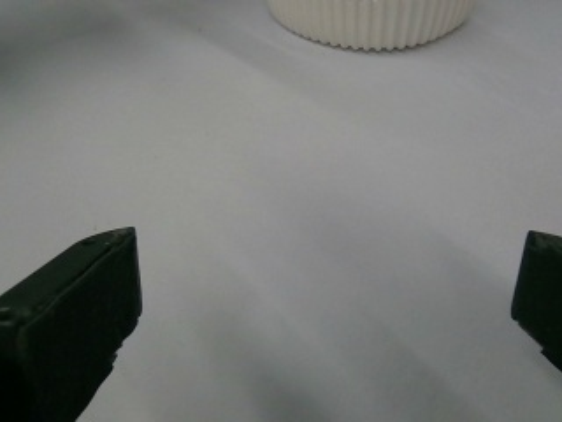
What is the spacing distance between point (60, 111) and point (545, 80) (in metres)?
0.282

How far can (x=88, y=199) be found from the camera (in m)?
0.187

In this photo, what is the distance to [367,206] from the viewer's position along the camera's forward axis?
163 mm

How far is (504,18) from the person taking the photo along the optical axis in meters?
0.245

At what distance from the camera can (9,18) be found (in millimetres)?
345

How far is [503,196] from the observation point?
15.7 centimetres

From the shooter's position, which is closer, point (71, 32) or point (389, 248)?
point (389, 248)

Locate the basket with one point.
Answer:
(371, 23)

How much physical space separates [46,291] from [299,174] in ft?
0.422

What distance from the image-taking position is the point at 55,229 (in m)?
0.177

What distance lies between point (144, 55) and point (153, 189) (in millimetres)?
136

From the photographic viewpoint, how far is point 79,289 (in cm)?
6.7

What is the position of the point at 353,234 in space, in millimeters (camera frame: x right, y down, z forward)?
(30, 10, 155)

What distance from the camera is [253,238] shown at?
0.160 m

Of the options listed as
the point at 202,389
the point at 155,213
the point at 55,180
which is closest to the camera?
the point at 202,389

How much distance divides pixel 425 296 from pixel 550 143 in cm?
10.2

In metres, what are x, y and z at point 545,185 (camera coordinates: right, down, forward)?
(0.111, -0.011, 0.158)

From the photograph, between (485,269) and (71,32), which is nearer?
(485,269)
